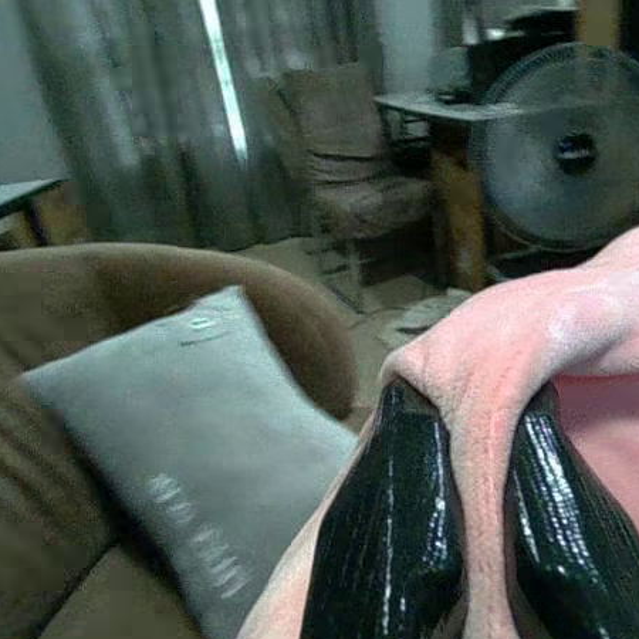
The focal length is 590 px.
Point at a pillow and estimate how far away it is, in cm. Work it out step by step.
Position in the image: (185, 408)
Edge pixels: (133, 515), (308, 398)
Size in pixels = √((308 − 133)² + (515 − 398)²) = 211 px
Actual size ≈ 22.1 cm
Distance from the camera = focal length × actual size ÷ size in pixels = 590 × 22.1 ÷ 211 = 61.8 cm
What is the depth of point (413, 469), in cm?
6.9
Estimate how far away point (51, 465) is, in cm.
67.3
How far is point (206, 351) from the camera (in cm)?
69.7
